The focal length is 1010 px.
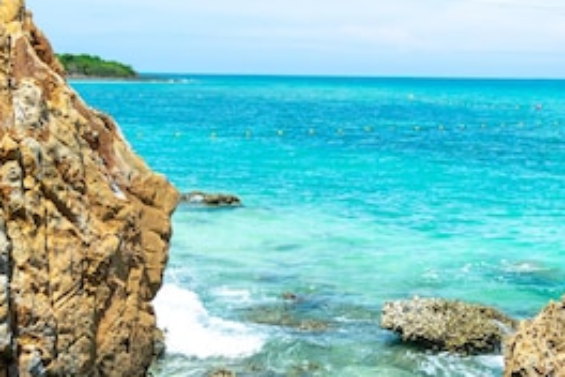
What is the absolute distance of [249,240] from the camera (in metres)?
30.6

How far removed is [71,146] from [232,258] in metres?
18.4

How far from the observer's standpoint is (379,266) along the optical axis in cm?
2703

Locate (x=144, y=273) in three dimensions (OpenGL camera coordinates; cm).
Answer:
(-135, -84, -1008)

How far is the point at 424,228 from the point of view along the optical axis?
1343 inches

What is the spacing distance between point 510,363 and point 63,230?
13.6 feet

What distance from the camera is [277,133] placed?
75748 mm

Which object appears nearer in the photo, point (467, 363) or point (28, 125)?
point (28, 125)

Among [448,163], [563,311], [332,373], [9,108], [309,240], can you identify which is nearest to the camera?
[563,311]

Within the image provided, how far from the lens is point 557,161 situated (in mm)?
59357

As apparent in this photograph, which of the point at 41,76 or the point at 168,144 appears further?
the point at 168,144

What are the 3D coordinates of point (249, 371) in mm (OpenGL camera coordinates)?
(-562, -3122, -17173)

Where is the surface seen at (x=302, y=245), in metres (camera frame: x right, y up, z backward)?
(0.61, -1.69, -29.94)

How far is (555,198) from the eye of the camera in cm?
4265

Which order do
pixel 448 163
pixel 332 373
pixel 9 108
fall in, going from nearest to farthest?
pixel 9 108, pixel 332 373, pixel 448 163

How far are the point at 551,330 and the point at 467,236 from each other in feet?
84.3

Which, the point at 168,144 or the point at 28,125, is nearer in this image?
the point at 28,125

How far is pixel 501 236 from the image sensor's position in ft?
107

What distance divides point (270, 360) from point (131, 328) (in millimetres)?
8414

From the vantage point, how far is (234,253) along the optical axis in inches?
1121

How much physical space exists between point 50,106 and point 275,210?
1083 inches

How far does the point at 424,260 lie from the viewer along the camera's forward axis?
28.2 metres

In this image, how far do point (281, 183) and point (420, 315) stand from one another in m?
27.0
